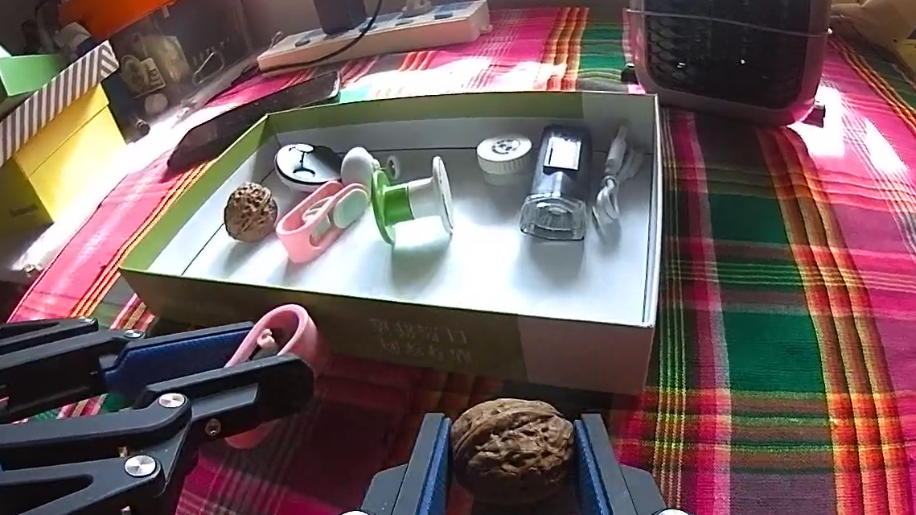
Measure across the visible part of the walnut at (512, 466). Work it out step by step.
Actual size ≈ 2.5 cm
Edges: (512, 398), (512, 505)
Apparent size = 505 − 398 = 107 px
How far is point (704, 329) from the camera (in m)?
0.17
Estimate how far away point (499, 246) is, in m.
0.21
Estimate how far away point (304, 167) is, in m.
0.25
